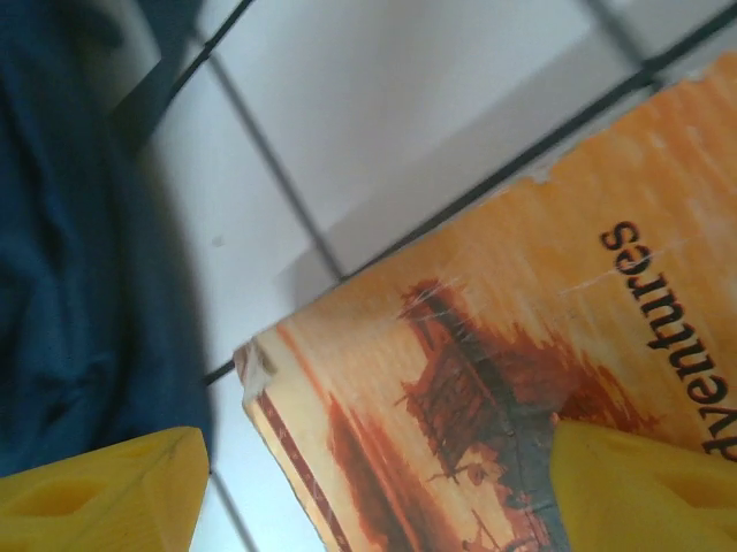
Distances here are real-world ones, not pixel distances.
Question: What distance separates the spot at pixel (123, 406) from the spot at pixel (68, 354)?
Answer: 2.8 centimeters

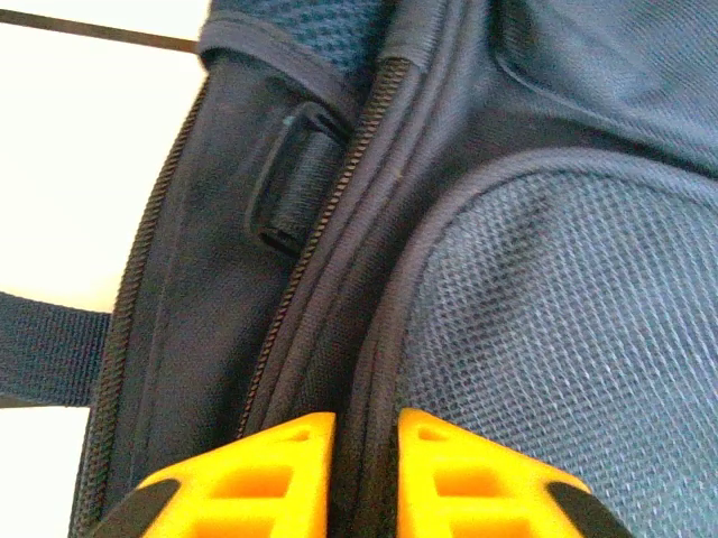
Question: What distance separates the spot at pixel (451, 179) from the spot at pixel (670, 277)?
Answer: 5.3 centimeters

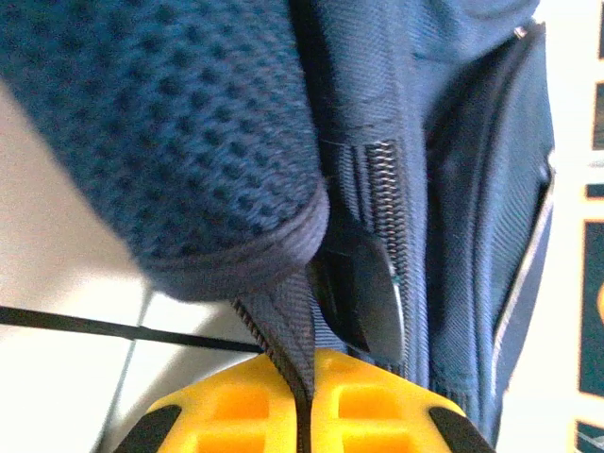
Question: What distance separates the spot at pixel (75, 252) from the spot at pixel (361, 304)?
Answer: 7.5 centimeters

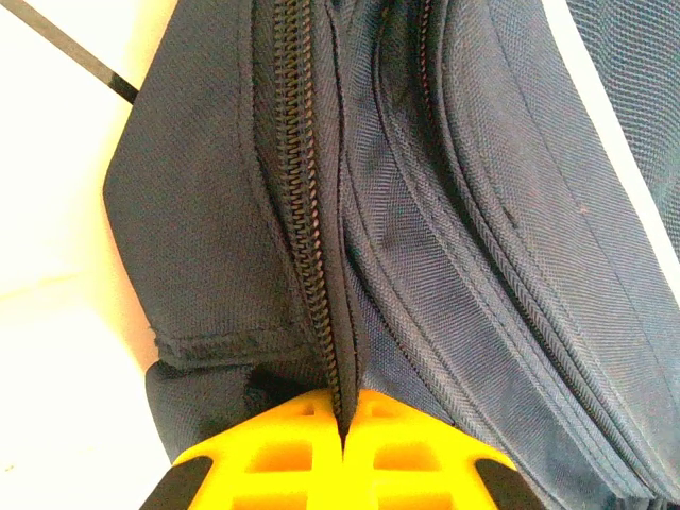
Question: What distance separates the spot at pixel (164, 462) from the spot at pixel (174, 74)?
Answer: 10.3 centimeters

